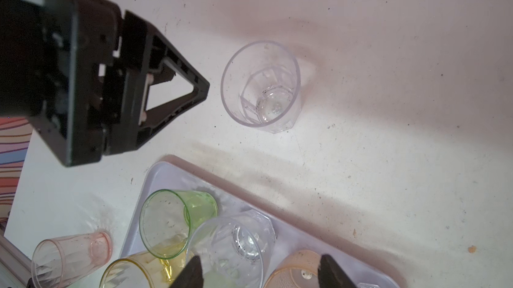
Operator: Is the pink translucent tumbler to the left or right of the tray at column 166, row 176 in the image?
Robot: left
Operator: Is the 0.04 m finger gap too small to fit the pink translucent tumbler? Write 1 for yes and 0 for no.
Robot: 1
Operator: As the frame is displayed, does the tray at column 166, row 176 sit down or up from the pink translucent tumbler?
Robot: up
